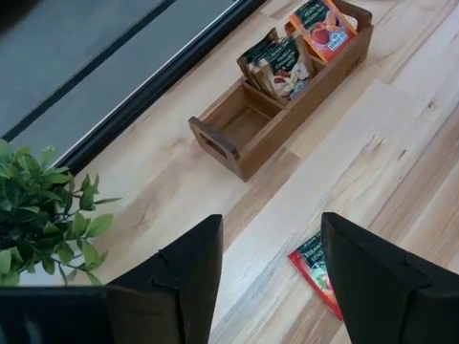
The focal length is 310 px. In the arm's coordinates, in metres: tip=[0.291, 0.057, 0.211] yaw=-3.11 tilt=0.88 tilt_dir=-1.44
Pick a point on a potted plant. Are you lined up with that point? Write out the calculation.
Potted plant: at (17, 225)
Going straight down, the gripper lands at: (283, 309)
Error right in the picture ≈ -0.224 m
Error up in the picture ≈ 0.058 m
Picture right, in the arm's axes = (cos(yaw), sin(yaw)) = (cos(-3.11), sin(-3.11)) = (-1.000, -0.032)
Picture up, in the arm's axes = (-sin(yaw), cos(yaw)) = (0.032, -1.000)
Move = error right · picture right + error up · picture up = -0.224 · (-1.000, -0.032) + 0.058 · (0.032, -1.000) = (0.226, -0.051) m
New position = tip + move = (0.291, 0.057) + (0.226, -0.051) = (0.517, 0.006) m
Distance to move = √(0.226² + (-0.051)²) = 0.232 m
Lined up (within 0.02 m)? 0.232 ≥ 0.02, so no
